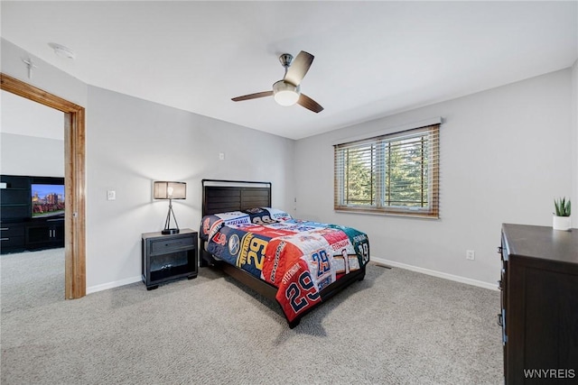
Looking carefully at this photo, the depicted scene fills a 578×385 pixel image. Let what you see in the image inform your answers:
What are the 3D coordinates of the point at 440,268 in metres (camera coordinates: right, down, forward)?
(2.15, 1.08, 3.06)

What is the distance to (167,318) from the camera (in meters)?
2.07

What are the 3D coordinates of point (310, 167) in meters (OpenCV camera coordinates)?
(0.47, -0.56, 4.80)

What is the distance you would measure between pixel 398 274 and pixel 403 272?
4.9 inches

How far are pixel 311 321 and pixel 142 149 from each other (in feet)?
10.1

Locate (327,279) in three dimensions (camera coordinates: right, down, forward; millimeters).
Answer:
(388, 884, 2174)

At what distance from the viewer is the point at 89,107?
2.63 metres

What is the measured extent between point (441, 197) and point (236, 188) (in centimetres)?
330

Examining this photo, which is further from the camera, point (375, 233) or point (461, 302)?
point (375, 233)

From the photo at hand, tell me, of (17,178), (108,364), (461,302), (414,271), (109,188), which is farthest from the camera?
(17,178)

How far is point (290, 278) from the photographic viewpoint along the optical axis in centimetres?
190

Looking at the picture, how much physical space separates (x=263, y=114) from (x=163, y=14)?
205 centimetres

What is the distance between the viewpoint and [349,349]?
1670mm

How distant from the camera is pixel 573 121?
2166 mm

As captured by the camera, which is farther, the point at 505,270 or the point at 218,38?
the point at 218,38

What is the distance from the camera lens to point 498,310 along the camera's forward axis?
2178 millimetres

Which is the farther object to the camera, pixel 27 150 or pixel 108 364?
pixel 27 150

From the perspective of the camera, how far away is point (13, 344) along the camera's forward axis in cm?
170

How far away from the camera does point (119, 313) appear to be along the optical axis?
84.9 inches

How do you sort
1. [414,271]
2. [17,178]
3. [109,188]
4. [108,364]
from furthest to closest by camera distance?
[17,178], [414,271], [109,188], [108,364]

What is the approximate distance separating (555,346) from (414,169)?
9.28 feet

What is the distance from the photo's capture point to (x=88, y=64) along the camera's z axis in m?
2.19

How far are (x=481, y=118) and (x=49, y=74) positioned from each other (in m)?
4.92
